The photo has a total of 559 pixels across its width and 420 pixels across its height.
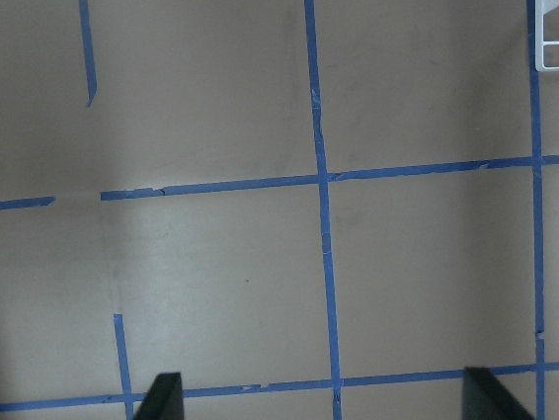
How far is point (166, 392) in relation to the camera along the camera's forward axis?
0.130 m

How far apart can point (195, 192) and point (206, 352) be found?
0.609 ft

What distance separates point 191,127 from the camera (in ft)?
1.665

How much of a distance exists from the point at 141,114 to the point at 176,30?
0.320 feet

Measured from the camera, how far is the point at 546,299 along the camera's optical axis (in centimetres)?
51.6

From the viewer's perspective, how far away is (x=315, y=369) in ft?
1.741

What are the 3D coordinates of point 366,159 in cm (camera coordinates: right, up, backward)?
(9.6, 5.6, -50.6)

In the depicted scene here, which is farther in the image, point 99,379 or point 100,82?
point 99,379

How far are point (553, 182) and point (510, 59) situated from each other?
5.61 inches

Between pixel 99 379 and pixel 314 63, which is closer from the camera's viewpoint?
pixel 314 63

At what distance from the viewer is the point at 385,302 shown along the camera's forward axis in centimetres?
52.1

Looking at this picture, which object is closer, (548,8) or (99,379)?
(548,8)

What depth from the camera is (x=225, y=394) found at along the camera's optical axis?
0.536 metres

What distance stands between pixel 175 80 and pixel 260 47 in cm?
9.9

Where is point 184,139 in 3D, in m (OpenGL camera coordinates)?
(-0.105, 0.077, -0.509)

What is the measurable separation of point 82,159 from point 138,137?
68 mm

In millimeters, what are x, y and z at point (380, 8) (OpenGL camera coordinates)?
(108, 215, -490)

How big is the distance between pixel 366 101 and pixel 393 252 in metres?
0.170

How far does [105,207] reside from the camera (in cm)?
51.8

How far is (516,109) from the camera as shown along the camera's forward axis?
49.7 centimetres

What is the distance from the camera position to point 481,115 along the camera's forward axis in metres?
0.498
